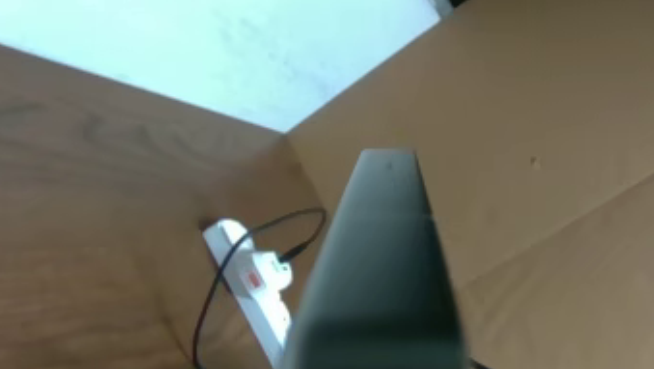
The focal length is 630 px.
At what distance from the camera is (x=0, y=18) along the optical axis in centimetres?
61.4

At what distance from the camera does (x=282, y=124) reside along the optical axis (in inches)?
46.21

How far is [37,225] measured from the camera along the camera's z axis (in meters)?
0.541

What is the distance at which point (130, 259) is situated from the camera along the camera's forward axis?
0.614 m

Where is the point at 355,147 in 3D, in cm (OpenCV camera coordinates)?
(5.6, -6.5, 114.9)

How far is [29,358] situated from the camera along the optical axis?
1.504ft

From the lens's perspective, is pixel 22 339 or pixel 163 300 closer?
pixel 22 339

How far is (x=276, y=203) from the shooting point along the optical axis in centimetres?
99.1

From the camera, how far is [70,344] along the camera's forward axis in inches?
19.47

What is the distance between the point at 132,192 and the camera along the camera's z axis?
2.236 ft

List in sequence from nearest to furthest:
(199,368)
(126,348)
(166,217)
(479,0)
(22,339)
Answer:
(22,339) < (126,348) < (199,368) < (166,217) < (479,0)

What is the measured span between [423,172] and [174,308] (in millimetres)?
577

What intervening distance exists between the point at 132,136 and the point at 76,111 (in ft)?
0.245

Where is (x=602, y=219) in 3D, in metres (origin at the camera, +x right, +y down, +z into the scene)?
(0.443, 0.055, 0.963)

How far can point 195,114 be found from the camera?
929mm

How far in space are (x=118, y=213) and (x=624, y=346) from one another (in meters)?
0.766

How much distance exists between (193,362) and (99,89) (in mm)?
334

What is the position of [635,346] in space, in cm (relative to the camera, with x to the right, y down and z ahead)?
(48.5, 25.4, 92.5)

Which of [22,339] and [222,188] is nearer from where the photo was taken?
[22,339]

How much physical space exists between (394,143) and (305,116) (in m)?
0.182

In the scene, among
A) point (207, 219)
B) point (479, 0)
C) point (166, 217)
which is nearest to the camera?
point (166, 217)

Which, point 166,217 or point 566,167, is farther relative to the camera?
point 566,167

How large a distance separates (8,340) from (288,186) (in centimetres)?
64.9
